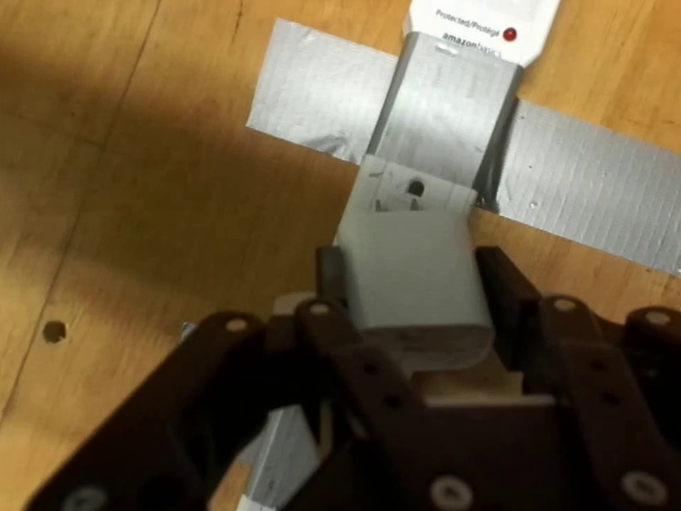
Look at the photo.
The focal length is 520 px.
Operator: Give me the depth of the small white charger block near (415, 270). Report lengths in centimeters. No need to be exact. Digits only.
Robot: 16
Operator: Give me the depth of the point at (360, 420). Report lengths in centimeters. No need to be exact. Digits only.
Robot: 8
Operator: Give me the depth of the point at (567, 394). Report lengths in centimeters. No need to be exact. Digits only.
Robot: 9
Operator: Give me the depth of the point at (102, 193). Report lengths in centimeters. No need to be exact. Digits only.
Robot: 22
Operator: Give me the depth of the point at (80, 434). Report lengths in centimeters. No need to be exact. Digits only.
Robot: 22
Operator: Give me the depth of the point at (133, 162). Report lengths in centimeters. No need to be exact. Digits only.
Robot: 22
